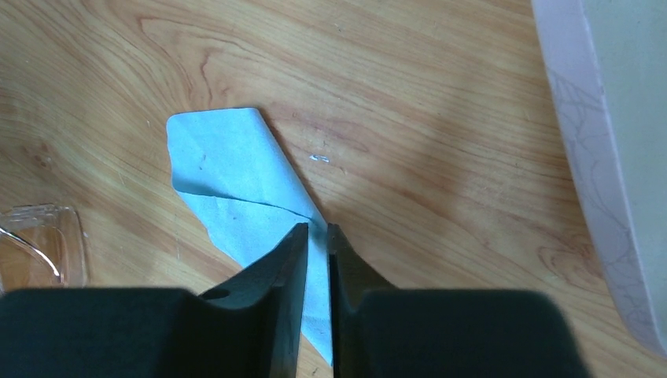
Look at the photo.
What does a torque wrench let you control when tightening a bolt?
How tightly it is turned
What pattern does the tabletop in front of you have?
It has a light brown wood-grain pattern.
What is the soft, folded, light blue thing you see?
It is a piece of cloth.
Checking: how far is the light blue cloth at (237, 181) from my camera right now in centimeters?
16.7
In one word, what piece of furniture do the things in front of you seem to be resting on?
Table
